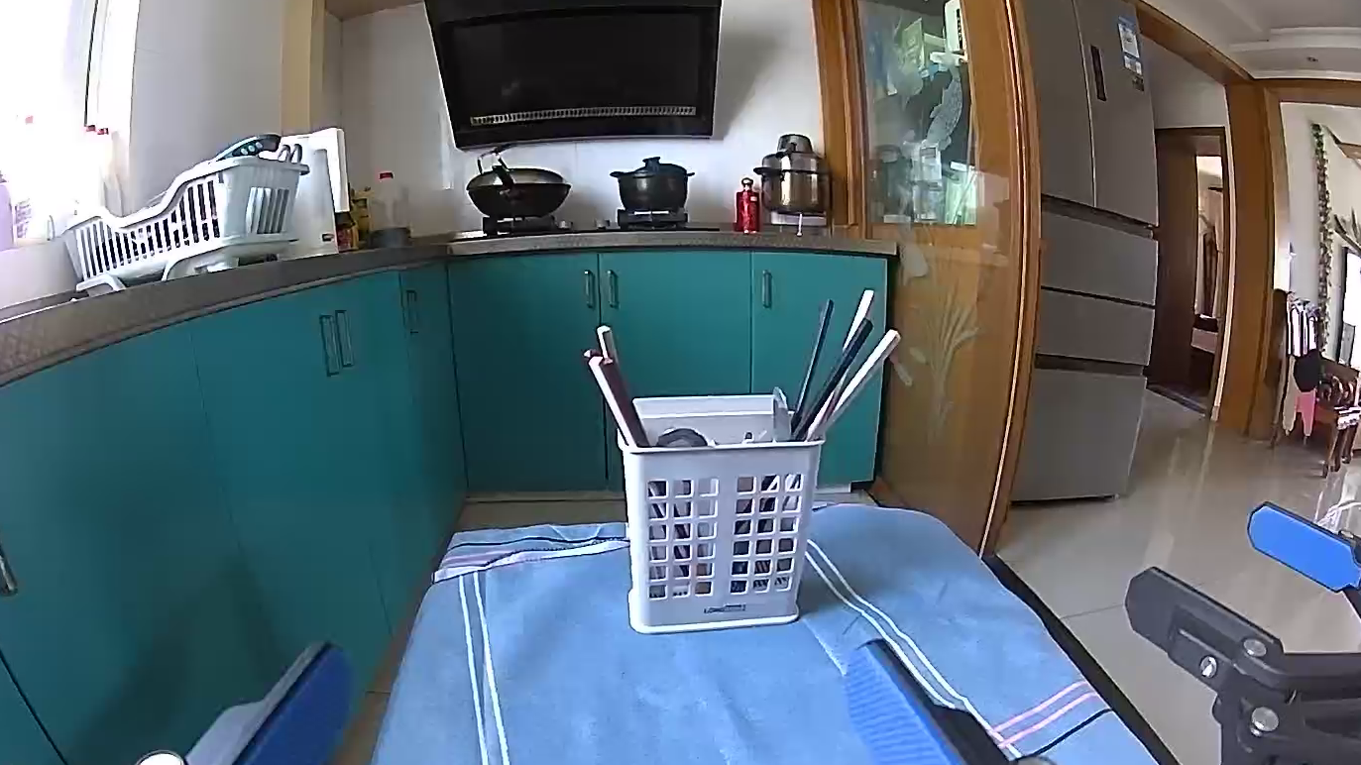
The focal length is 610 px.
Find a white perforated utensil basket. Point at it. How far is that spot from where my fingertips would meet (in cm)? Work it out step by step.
Where the fingertips would meet: at (596, 630), depth ≈ 13.1 cm
White perforated utensil basket: at (721, 518), depth ≈ 43.3 cm
Forward = object depth − fingertip depth = 43.3 − 13.1 = 30.2 cm
Right of the fingertips ≈ 8.9 cm
Down from the fingertips ≈ -0.1 cm
Distance = √(forward² + right² + down²) = √(30.2² + 8.9² + (-0.1)²) = 31.5 cm
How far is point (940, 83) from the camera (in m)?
1.143
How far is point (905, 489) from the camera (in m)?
1.627
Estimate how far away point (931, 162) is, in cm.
129.8
